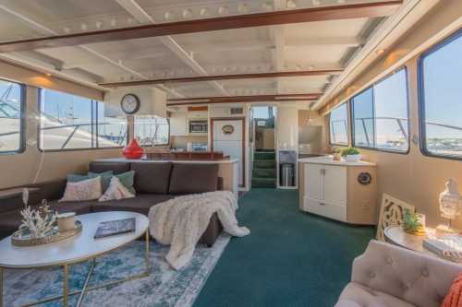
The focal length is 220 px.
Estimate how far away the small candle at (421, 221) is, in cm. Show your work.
Opposite edges: (419, 212), (421, 231)
True size ≈ 14.8 cm
Size in pixels = sqrt((421 - 419)^2 + (231 - 212)^2) = 19 px
Depth = focal length * true size / size in pixels = 220 * 14.8 / 19 = 171.4 cm
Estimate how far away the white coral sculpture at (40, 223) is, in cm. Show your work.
Opposite edges: (21, 221), (56, 221)
True size ≈ 28.6 cm
Size in pixels = 56 - 21 = 35 px
Depth = focal length * true size / size in pixels = 220 * 28.6 / 35 = 179.8 cm
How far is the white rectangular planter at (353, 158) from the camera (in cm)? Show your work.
Opposite edges: (344, 158), (361, 157)
True size ≈ 29.5 cm
Size in pixels = sqrt((361 - 344)^2 + (158 - 157)^2) = 17 px
Depth = focal length * true size / size in pixels = 220 * 29.5 / 17 = 381.8 cm
